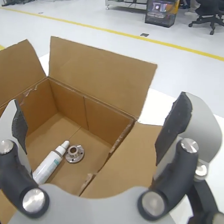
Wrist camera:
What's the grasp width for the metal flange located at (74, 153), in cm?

about 5.1 centimetres

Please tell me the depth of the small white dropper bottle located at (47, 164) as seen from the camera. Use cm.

about 40.4 centimetres

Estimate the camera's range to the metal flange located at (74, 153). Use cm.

about 43.3 centimetres

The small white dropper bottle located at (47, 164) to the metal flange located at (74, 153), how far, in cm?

about 7.2 centimetres

